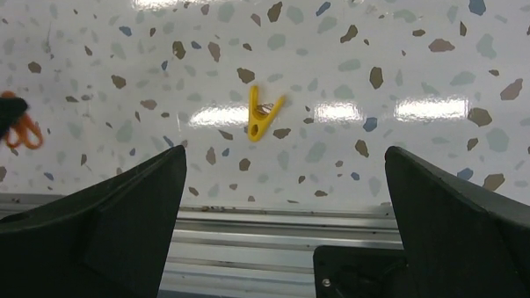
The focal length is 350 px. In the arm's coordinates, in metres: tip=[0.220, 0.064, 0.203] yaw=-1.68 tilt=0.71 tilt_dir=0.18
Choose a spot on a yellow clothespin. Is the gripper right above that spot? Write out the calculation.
Yellow clothespin: pixel (258, 119)
Where the gripper would land: (334, 90)
Offset right in the picture ≈ -0.074 m
Offset up in the picture ≈ -0.030 m
Picture right, in the arm's axes = (cos(yaw), sin(yaw)) = (cos(-1.68), sin(-1.68)) = (-0.109, -0.994)
Picture up, in the arm's axes = (-sin(yaw), cos(yaw)) = (0.994, -0.109)
Move = offset right × picture right + offset up × picture up = -0.074 × (-0.109, -0.994) + (-0.030) × (0.994, -0.109) = (-0.022, 0.077) m
Target = tip + move = (0.220, 0.064) + (-0.022, 0.077) = (0.198, 0.141) m
Length of the move = √((-0.022)² + 0.077²) = 0.080 m
Lined up (within 0.02 m)? 0.080 ≥ 0.02, so no
